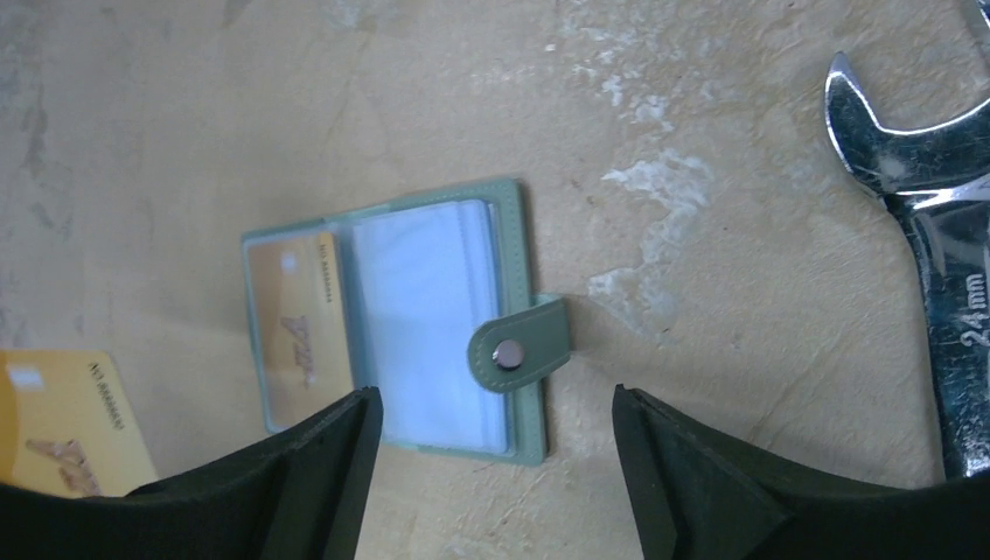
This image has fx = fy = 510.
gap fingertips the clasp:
1.9 centimeters
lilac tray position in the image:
lilac tray not visible
